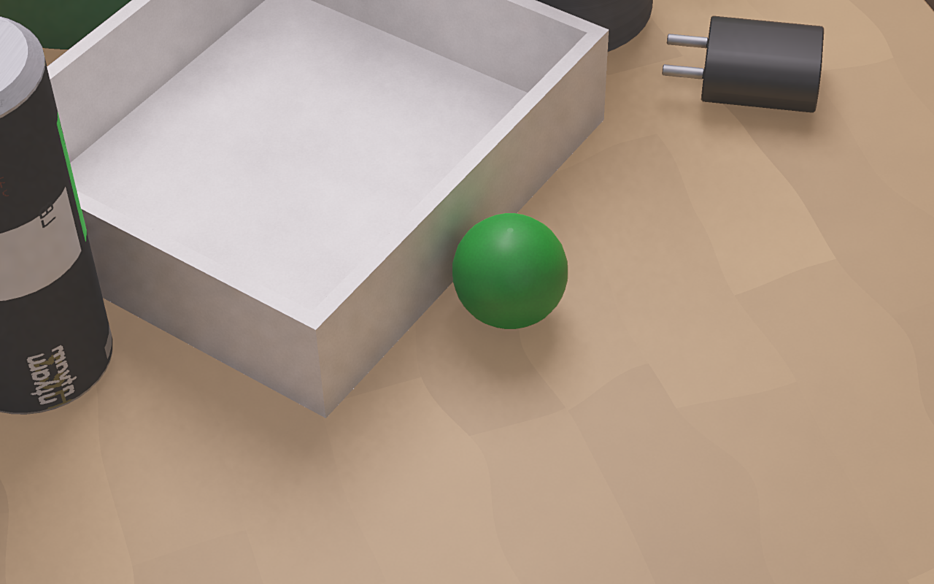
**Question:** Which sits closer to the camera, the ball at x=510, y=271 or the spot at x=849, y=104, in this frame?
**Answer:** The nearer to the camera, of the ball at x=510, y=271 and the spot at x=849, y=104, is the ball at x=510, y=271.

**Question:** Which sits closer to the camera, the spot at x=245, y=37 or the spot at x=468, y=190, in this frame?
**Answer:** The nearer to the camera, of the spot at x=245, y=37 and the spot at x=468, y=190, is the spot at x=468, y=190.

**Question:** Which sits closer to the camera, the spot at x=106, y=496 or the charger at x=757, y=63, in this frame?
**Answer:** The nearer to the camera, of the spot at x=106, y=496 and the charger at x=757, y=63, is the spot at x=106, y=496.

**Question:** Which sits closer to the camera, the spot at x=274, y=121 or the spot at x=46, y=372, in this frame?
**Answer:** The nearer to the camera, of the spot at x=274, y=121 and the spot at x=46, y=372, is the spot at x=46, y=372.

